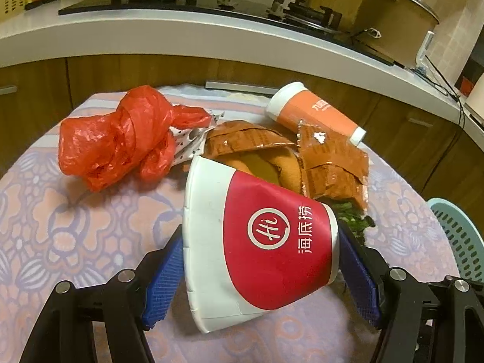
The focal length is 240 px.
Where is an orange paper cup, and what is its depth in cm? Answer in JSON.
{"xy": [314, 114], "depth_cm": 27.5}
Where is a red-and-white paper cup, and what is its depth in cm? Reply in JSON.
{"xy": [264, 240], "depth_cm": 10.5}
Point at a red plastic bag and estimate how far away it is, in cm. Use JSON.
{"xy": [120, 139], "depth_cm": 14.4}
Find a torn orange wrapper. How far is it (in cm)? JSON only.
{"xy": [333, 158], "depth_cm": 22.2}
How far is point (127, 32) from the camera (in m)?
0.232
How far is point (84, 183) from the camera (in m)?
0.169
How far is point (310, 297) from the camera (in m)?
0.169
